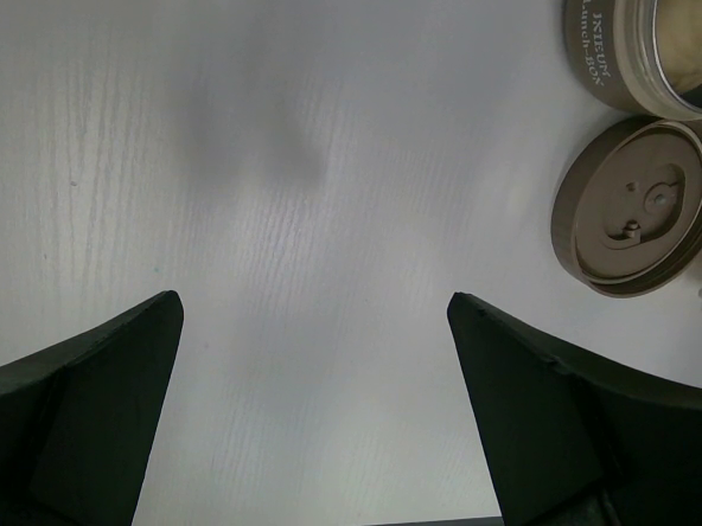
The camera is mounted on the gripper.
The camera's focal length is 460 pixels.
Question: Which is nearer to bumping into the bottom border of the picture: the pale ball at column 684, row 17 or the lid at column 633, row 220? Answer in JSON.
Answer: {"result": "the lid"}

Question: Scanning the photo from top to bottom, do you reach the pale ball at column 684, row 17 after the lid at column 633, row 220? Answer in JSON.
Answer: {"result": "no"}

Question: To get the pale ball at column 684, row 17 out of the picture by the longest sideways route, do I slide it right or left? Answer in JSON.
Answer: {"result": "left"}

